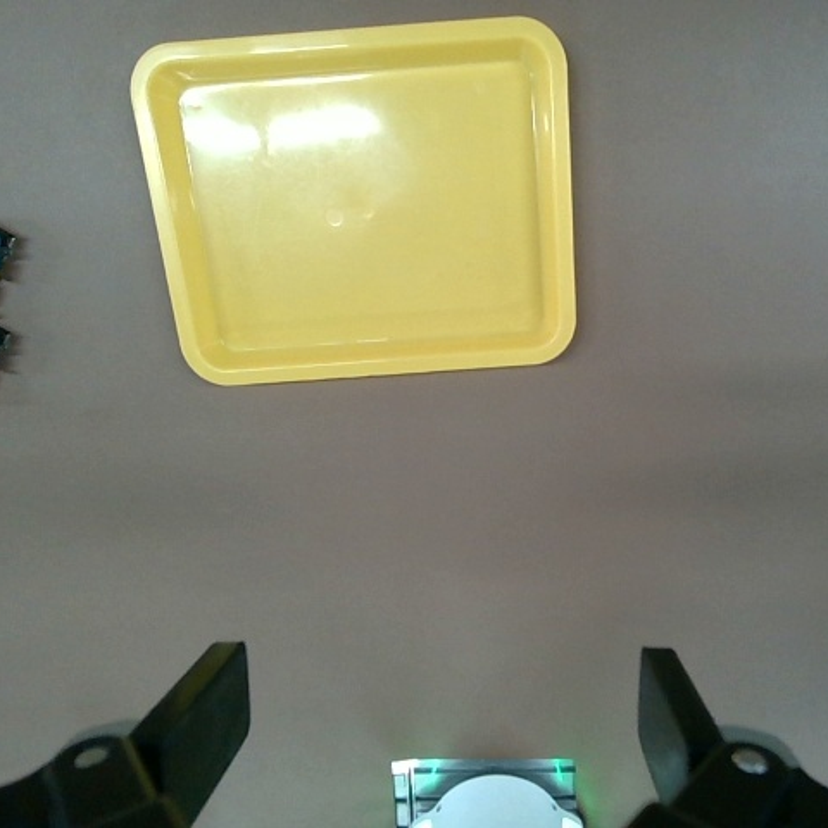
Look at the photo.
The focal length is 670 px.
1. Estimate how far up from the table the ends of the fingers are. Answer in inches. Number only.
17.2
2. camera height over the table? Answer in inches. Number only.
22.8
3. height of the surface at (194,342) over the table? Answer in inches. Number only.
0.9
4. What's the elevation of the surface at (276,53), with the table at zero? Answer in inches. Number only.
0.7
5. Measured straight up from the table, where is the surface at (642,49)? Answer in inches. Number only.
0.0
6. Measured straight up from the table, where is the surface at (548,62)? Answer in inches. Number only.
1.0
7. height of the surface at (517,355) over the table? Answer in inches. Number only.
0.8
